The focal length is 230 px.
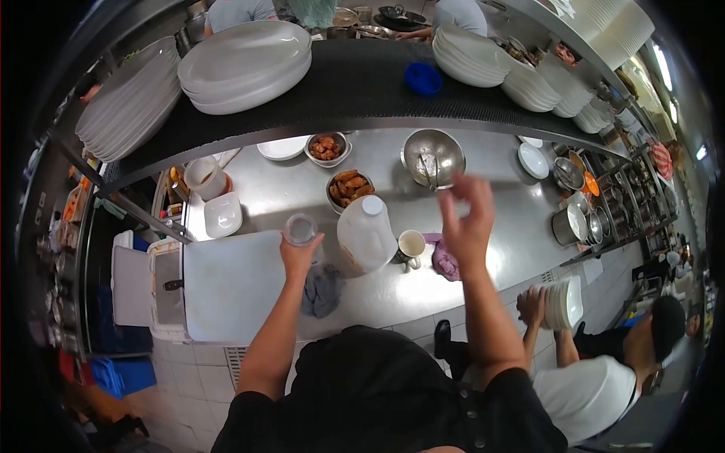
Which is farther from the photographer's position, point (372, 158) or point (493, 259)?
point (372, 158)

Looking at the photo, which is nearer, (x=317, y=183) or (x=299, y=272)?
(x=299, y=272)

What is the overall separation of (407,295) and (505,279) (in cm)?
42.7

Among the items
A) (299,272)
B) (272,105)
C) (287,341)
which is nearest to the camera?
(272,105)

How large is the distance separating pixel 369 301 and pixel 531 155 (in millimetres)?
1152

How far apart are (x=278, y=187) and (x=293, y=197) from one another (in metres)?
0.073

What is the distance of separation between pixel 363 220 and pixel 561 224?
103.5 centimetres

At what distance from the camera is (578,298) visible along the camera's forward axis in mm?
529

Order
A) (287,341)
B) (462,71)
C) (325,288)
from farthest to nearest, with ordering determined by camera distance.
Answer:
(325,288)
(287,341)
(462,71)

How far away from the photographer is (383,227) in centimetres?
51.8

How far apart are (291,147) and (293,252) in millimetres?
487

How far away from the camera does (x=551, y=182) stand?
1.085 meters

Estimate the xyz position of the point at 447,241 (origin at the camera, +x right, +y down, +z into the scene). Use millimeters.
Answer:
(106, 18, 313)

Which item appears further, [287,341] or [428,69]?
[287,341]

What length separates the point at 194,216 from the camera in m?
0.722

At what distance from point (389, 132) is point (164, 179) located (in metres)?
1.298

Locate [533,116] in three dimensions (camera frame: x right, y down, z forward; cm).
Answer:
(39.4, -27.5, 41.3)

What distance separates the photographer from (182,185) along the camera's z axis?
2.181 feet

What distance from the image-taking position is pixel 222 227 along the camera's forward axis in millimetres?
679

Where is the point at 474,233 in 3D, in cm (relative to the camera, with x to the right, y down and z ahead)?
(14.1, 0.6, 29.7)

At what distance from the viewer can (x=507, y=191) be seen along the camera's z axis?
97.7 centimetres

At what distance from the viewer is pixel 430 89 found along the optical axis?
33.6cm

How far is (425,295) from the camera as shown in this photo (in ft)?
2.430
